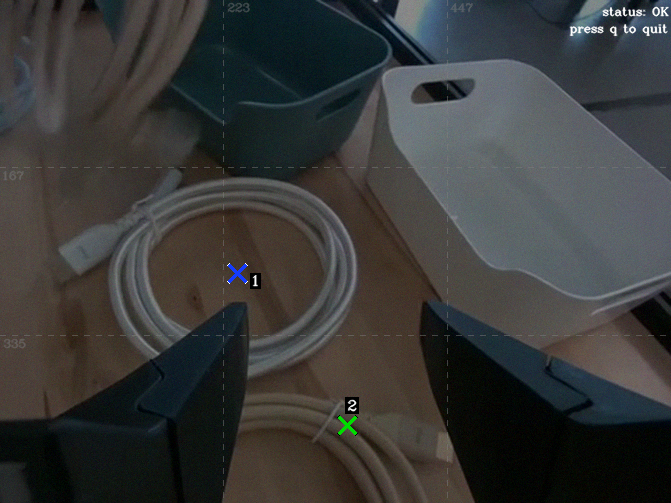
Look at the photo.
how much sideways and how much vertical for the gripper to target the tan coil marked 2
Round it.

right by 1 centimeter; down by 10 centimeters

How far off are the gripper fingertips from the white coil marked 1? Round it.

19 centimeters

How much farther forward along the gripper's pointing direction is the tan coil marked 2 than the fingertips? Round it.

9 centimeters

